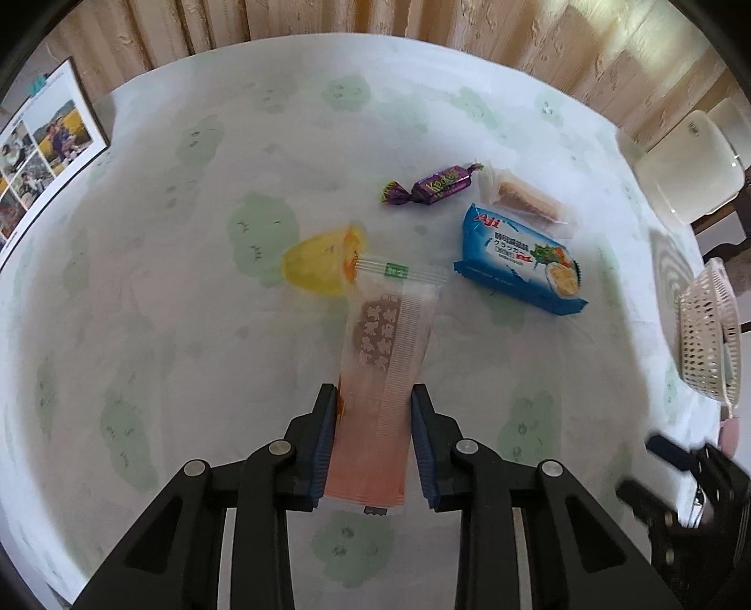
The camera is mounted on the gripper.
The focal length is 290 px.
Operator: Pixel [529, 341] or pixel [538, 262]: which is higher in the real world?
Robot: pixel [538, 262]
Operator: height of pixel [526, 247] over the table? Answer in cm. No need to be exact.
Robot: approx. 2 cm
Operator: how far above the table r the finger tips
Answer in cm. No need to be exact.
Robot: approx. 2 cm
